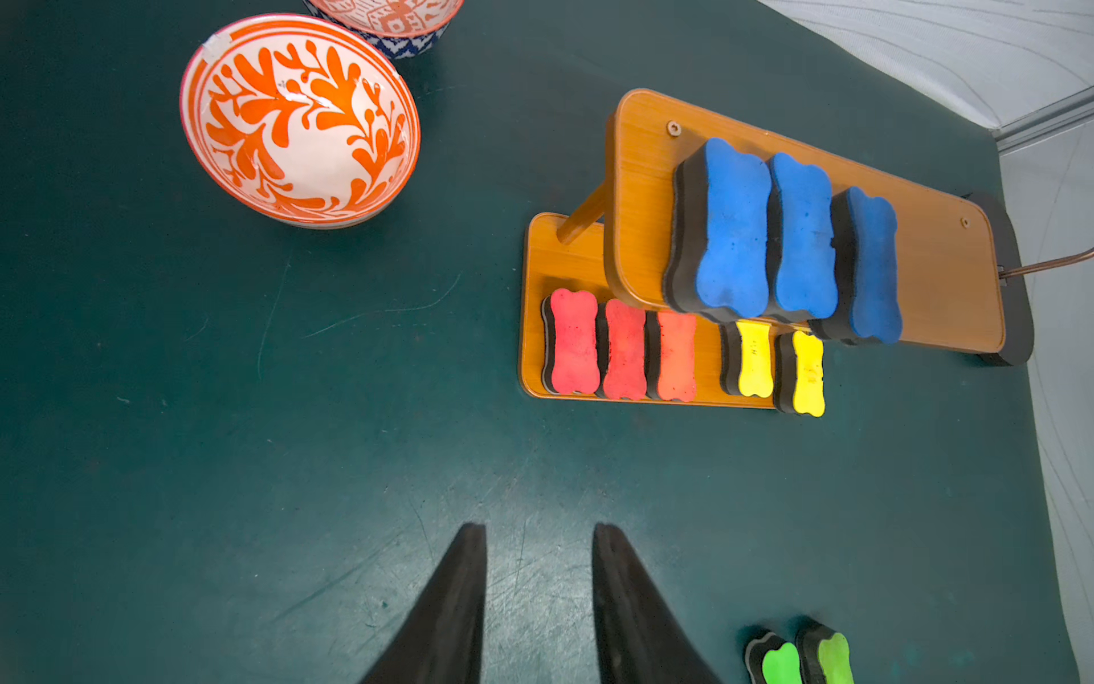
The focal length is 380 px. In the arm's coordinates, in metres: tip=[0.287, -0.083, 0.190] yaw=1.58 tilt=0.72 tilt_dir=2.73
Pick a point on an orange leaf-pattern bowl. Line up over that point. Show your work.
Orange leaf-pattern bowl: pixel (300, 118)
Going straight down, the gripper lands at: (453, 457)
Offset right in the image ≈ -0.104 m
Offset up in the image ≈ 0.199 m
Image right, in the arm's axes = (cos(yaw), sin(yaw)) = (cos(1.58), sin(1.58)) = (-0.009, 1.000)
Image up, in the arm's axes = (-sin(yaw), cos(yaw)) = (-1.000, -0.009)
Move = offset right × image right + offset up × image up = -0.104 × (-0.009, 1.000) + 0.199 × (-1.000, -0.009) = (-0.198, -0.106) m
Target = tip + move = (0.287, -0.083) + (-0.198, -0.106) = (0.089, -0.189) m
Length of the move = √((-0.198)² + (-0.106)²) = 0.225 m
Lined up to begin with (within 0.02 m)? 0.225 ≥ 0.02, so no
